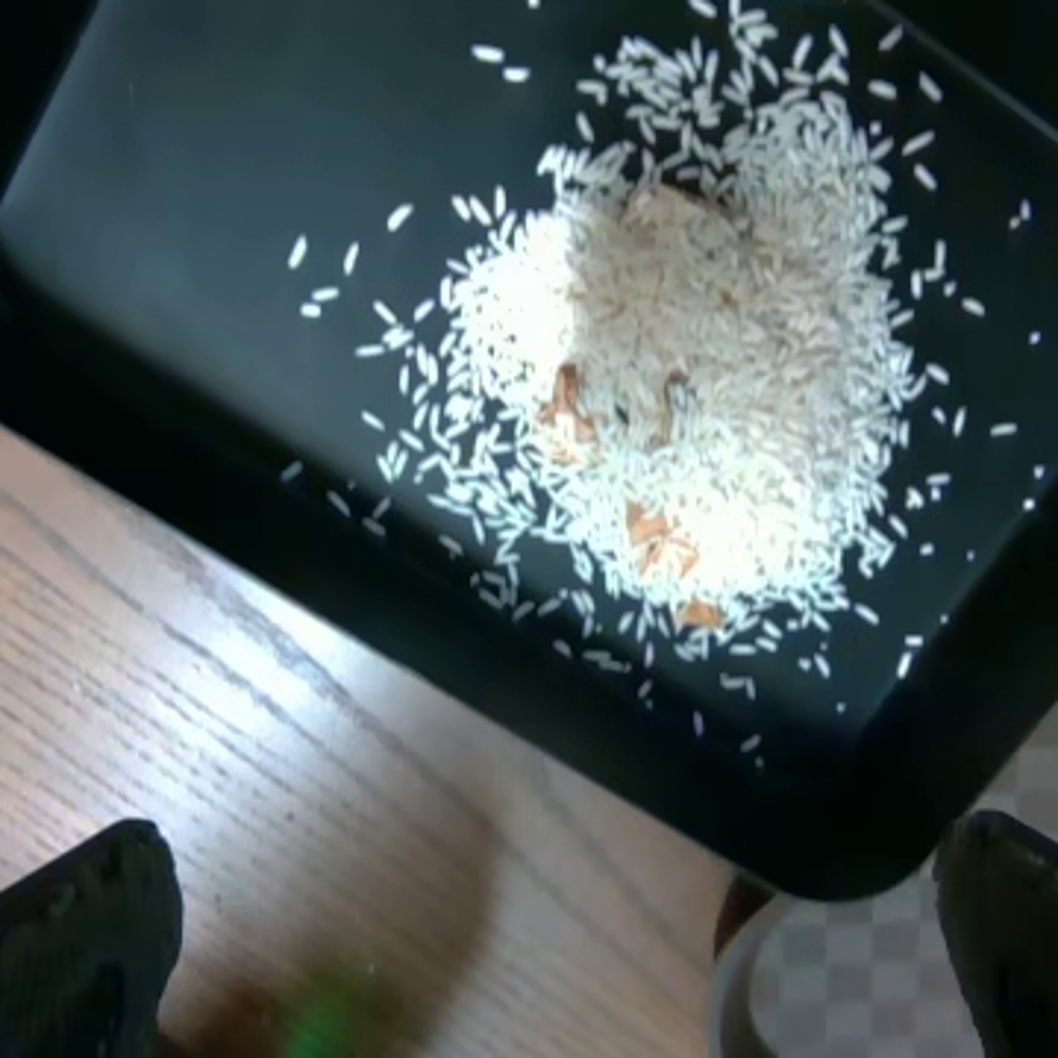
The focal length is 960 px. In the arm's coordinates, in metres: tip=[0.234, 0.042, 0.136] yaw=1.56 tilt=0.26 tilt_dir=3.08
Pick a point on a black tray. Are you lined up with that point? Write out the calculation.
Black tray: pixel (63, 277)
Spot straight below the gripper: (538, 550)
Gap right in the image ~ -0.114 m
Gap up in the image ~ 0.065 m
Image right, in the arm's axes = (cos(yaw), sin(yaw)) = (cos(1.56), sin(1.56)) = (0.011, 1.000)
Image up, in the arm's axes = (-sin(yaw), cos(yaw)) = (-1.000, 0.011)
Move = gap right * image right + gap up * image up = -0.114 * (0.011, 1.000) + 0.065 * (-1.000, 0.011) = (-0.066, -0.113) m
New position = tip + move = (0.234, 0.042) + (-0.066, -0.113) = (0.168, -0.071) m
Length of the move = sqrt((-0.066)**2 + (-0.113)**2) = 0.131 m
Lined up (within 0.02 m)? 0.131 >= 0.02, so no
